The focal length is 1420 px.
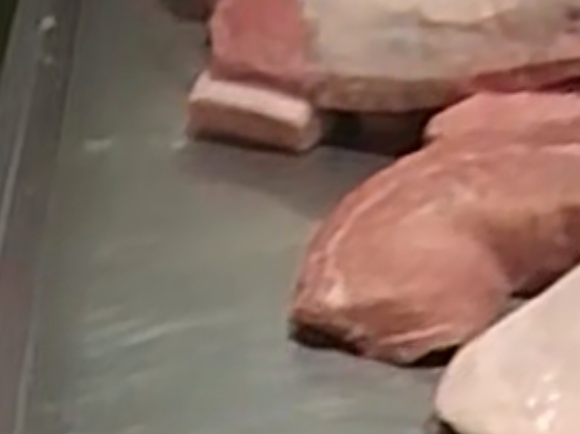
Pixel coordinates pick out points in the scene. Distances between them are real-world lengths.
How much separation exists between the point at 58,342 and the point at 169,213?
0.138 metres

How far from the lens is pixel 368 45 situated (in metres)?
1.021

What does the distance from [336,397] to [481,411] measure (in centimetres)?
11.4

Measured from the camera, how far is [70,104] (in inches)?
44.49

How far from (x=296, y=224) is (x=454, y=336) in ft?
0.574

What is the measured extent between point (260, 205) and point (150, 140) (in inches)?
4.88

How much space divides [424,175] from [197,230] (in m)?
0.165

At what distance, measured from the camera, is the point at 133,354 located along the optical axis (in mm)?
887

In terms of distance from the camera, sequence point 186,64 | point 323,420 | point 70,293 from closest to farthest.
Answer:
point 323,420, point 70,293, point 186,64

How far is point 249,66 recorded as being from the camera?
105.7 cm

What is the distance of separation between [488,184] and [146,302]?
0.230 meters

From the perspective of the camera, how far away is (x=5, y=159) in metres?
1.027

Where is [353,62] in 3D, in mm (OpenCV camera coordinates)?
(46, -112, 1027)

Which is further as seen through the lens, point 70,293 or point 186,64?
point 186,64

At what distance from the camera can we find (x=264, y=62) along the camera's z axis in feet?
3.457

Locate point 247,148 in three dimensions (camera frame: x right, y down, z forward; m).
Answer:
(-0.031, -0.052, 1.079)

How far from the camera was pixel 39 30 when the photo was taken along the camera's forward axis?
120.1 centimetres

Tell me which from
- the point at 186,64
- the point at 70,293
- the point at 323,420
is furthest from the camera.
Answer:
the point at 186,64

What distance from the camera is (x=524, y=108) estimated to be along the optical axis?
1004mm

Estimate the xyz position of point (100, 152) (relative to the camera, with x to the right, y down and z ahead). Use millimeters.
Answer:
(-140, -48, 1083)

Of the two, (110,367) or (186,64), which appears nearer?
(110,367)

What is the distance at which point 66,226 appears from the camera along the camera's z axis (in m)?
1.007
